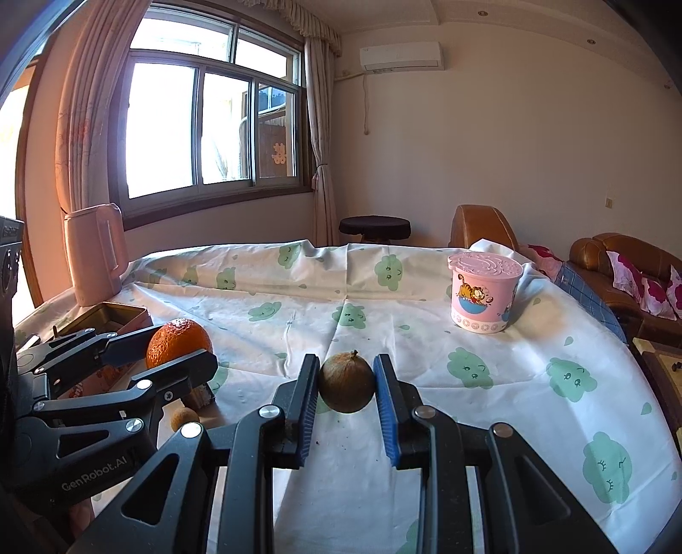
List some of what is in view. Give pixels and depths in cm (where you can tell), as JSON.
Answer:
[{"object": "pink jug", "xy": [95, 253]}, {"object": "small round brown fruit", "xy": [348, 382], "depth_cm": 10.4}, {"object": "lidded pink cartoon cup", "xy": [484, 294], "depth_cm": 27.7}]

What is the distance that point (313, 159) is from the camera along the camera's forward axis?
2202 millimetres

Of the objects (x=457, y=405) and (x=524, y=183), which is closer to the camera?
(x=457, y=405)

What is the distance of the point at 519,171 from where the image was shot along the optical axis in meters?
1.727

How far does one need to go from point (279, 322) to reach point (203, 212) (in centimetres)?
138.3

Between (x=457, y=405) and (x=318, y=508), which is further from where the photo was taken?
(x=457, y=405)

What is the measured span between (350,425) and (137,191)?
1533mm

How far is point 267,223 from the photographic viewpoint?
6.208ft

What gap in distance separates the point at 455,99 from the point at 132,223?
8.527ft

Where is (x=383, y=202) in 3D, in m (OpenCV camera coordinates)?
(0.380, -0.876, 2.394)

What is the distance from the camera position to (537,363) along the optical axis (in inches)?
8.54

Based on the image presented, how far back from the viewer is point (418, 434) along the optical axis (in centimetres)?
7.2

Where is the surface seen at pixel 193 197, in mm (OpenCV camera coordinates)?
(-908, -585, 1319)

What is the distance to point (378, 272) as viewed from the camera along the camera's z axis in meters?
0.407

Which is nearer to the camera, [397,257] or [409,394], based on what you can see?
[409,394]

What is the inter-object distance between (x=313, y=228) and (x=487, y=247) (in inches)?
84.38

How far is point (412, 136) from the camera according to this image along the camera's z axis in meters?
2.036

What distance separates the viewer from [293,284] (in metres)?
0.418
